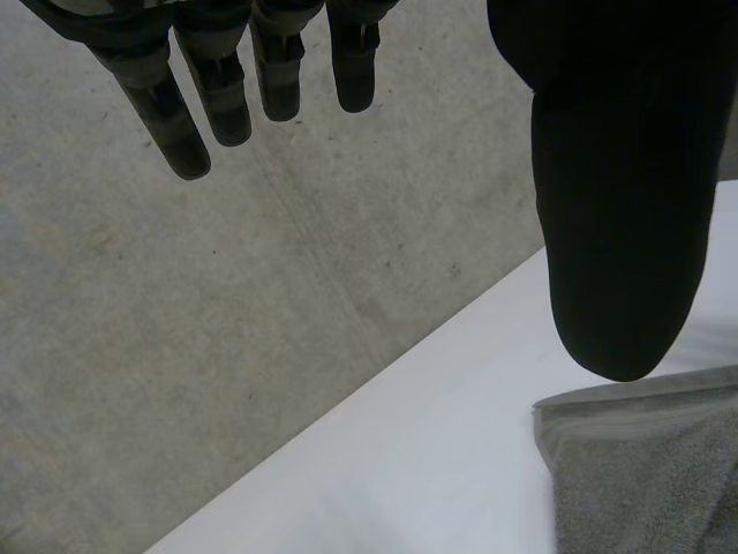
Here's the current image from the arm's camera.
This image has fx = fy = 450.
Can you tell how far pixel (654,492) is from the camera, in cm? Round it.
35

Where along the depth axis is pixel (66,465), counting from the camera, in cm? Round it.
61

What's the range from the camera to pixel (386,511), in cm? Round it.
50

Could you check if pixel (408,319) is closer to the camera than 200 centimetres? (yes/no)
Yes

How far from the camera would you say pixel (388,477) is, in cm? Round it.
55

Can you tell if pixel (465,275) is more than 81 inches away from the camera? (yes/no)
No

